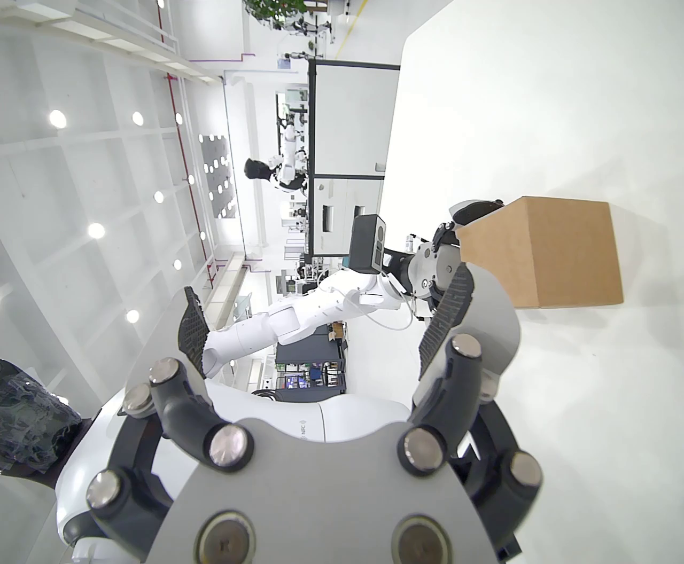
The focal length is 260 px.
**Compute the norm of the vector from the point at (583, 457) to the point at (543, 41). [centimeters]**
about 39.6 centimeters

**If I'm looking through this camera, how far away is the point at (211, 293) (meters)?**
about 6.604 meters

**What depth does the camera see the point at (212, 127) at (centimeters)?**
about 623.2 centimeters

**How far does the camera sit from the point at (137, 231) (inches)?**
about 187.0 inches

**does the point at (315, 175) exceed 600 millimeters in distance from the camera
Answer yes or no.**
yes

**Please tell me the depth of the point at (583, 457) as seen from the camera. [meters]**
about 0.194 meters

